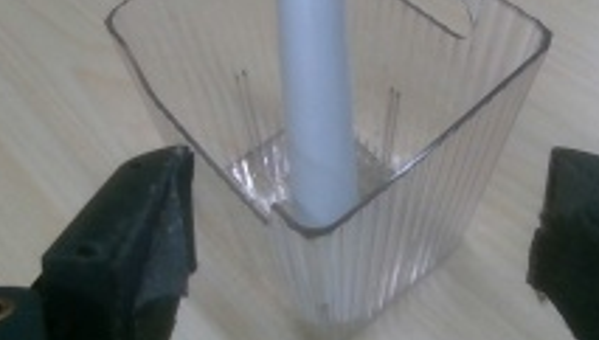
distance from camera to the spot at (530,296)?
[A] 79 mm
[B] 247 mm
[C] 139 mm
[B]
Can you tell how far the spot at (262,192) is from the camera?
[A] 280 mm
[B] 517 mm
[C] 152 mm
[A]
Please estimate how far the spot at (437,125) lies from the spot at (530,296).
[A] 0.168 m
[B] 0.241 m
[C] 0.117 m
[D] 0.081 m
[D]
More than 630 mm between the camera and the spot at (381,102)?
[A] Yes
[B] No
[B]
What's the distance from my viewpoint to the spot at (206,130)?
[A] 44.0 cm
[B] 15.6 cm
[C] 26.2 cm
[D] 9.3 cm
[C]
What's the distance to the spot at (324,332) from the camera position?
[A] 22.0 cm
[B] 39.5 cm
[A]
